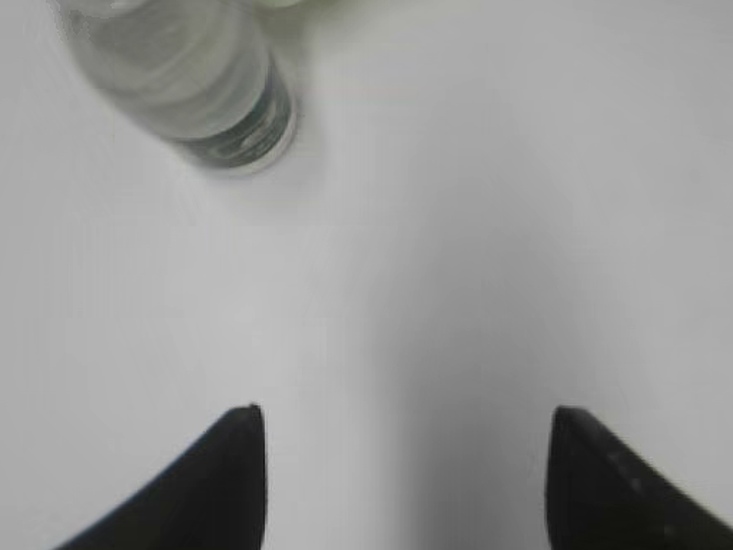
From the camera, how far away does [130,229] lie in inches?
13.05

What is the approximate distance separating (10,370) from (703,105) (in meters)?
0.342

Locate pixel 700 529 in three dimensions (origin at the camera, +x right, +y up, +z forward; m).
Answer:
(0.038, -0.029, 0.080)

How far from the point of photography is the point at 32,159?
334 millimetres

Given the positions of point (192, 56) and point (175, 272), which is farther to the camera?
point (175, 272)

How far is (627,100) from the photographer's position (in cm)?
32.6

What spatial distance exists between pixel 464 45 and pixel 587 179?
0.085 m

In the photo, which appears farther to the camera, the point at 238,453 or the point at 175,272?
the point at 175,272

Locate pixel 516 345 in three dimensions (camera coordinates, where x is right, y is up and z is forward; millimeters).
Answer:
(69, -33, 323)

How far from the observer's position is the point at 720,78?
0.325 meters

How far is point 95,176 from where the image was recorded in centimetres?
33.3

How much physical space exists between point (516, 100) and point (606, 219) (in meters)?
0.070

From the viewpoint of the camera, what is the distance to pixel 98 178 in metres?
0.333

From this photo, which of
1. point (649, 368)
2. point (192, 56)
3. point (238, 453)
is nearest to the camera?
point (238, 453)

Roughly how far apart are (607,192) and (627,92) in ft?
0.157

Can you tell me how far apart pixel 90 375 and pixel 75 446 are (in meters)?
0.032

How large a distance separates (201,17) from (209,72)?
0.64 inches

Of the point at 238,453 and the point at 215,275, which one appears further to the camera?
the point at 215,275

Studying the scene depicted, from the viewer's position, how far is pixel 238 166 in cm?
30.7

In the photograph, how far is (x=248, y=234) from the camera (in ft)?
1.081

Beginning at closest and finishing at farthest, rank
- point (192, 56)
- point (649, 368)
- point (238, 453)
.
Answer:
1. point (238, 453)
2. point (192, 56)
3. point (649, 368)

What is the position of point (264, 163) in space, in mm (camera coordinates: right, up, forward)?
(-46, 50, 320)

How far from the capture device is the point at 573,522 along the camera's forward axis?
10.4 cm
